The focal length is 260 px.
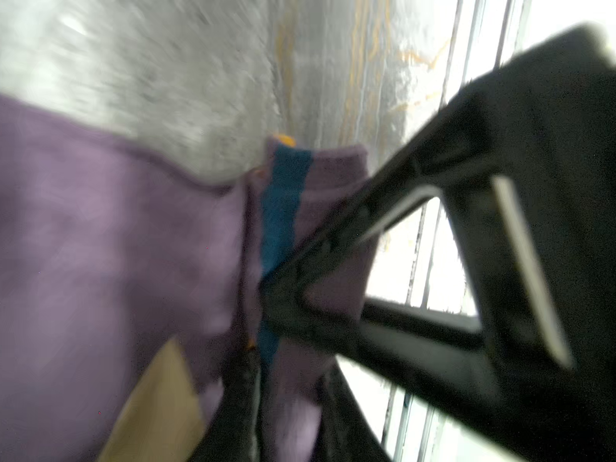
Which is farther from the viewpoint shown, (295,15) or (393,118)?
(393,118)

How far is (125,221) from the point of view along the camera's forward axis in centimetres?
7.7

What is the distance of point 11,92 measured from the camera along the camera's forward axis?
2.27 inches

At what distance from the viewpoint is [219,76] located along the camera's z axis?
0.268 feet

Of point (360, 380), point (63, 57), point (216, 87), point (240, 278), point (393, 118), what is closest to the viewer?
point (63, 57)

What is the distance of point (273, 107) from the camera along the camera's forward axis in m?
0.094

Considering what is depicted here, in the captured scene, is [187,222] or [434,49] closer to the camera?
[187,222]

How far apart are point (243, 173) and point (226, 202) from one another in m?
0.012

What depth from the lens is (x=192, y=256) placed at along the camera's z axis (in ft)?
0.295

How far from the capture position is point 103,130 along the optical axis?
69 mm

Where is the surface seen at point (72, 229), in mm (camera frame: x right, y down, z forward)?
(-68, 0, 70)

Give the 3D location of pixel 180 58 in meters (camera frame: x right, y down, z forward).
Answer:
(-0.039, -0.050, 0.075)

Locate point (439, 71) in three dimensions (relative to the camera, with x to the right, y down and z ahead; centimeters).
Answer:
(6.9, -7.9, 13.7)

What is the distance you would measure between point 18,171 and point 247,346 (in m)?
0.089

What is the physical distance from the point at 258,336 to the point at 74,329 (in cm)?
5.8

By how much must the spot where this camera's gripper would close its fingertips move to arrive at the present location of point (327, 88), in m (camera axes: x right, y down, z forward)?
(0.015, -0.101, 0.008)

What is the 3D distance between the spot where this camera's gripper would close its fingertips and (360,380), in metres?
0.079

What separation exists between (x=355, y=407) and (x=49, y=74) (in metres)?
0.115

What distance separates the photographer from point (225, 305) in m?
0.100

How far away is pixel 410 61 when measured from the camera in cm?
12.5

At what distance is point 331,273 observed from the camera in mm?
84

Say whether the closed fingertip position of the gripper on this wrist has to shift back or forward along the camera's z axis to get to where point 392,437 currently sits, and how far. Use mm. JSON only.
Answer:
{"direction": "forward", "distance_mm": 88}

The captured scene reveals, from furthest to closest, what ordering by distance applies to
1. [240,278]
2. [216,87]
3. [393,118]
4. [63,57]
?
[393,118], [240,278], [216,87], [63,57]

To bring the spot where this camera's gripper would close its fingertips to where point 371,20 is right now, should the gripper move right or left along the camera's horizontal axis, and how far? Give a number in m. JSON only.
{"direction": "right", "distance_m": 0.034}

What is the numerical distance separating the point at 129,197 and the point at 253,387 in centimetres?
6.6

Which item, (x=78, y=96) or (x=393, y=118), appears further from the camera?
(x=393, y=118)

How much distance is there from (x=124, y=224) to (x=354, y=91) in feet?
0.331
